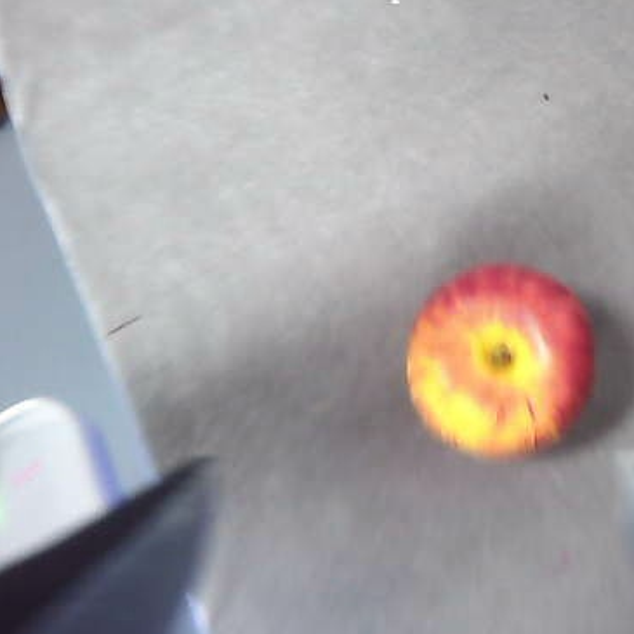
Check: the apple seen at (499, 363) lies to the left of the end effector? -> No
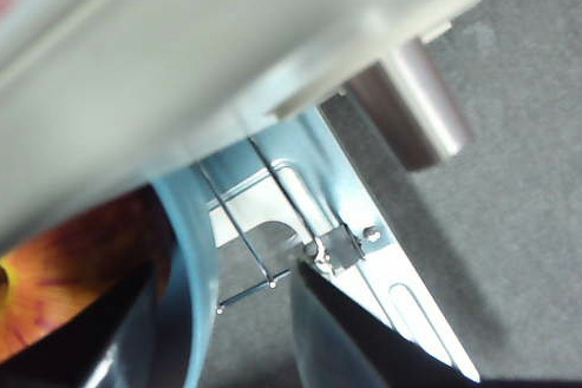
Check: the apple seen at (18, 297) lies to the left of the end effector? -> Yes
